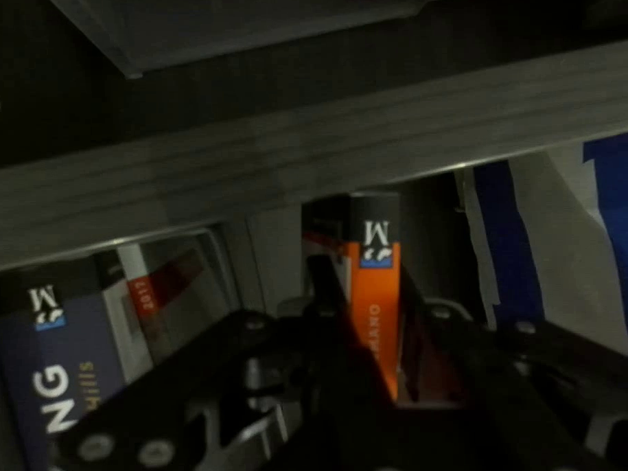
[request] The orange book seen at x=374, y=294 is how far from the camera?
[reply] approx. 149 mm
[request] I need to know which of pixel x=483, y=366 and pixel x=76, y=347 is farther from the camera.
[reply] pixel x=76, y=347
[request] Estimate depth: pixel x=160, y=62.
[reply] approx. 464 mm
[request] For this image, determine the depth of pixel x=406, y=47.
[reply] approx. 519 mm
